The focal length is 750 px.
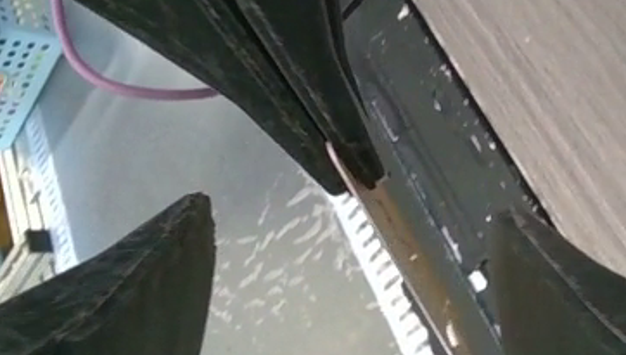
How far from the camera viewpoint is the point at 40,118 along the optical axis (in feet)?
2.912

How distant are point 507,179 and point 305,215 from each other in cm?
16.8

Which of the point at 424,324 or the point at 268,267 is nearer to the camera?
the point at 424,324

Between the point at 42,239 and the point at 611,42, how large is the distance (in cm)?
65.2

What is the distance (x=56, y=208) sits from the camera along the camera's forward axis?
83.6cm

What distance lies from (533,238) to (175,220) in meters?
0.057

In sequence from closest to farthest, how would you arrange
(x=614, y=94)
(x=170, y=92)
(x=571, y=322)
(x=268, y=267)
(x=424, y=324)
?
(x=571, y=322), (x=614, y=94), (x=424, y=324), (x=268, y=267), (x=170, y=92)

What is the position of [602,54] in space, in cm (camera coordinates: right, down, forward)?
(15.3, -6.5, 38.1)

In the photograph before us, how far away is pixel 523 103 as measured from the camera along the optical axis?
41.6 centimetres

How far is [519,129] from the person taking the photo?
1.367ft

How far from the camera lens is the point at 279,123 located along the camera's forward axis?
149 millimetres

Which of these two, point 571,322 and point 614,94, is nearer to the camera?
point 571,322

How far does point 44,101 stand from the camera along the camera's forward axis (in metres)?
0.886

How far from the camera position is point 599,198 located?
38.0cm

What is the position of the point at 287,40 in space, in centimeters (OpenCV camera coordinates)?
(-0.4, -2.5, 13.3)

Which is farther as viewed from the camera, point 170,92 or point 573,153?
point 170,92

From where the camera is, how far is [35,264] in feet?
2.727

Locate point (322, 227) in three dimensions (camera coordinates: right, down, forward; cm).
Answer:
(0.8, 3.4, 52.7)

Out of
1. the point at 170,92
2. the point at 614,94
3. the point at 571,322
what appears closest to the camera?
the point at 571,322

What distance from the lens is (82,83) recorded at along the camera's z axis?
2.674 ft

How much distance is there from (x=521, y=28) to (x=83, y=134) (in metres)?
0.532

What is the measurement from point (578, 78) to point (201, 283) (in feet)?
1.028

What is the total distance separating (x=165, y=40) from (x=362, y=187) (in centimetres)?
6.0
